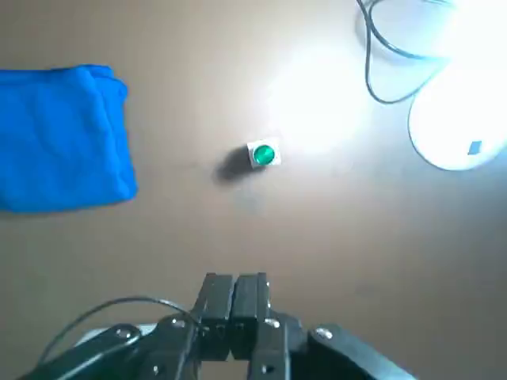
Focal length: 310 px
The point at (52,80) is 1.1 inches above the table.
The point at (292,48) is 0.0 inches above the table.
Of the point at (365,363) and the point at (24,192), the point at (24,192) is lower.
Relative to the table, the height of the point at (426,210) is 0.0 inches.
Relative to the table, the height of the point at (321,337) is 13.3 inches.
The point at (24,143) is 1.2 inches above the table.
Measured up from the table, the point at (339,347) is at 13.5 inches.
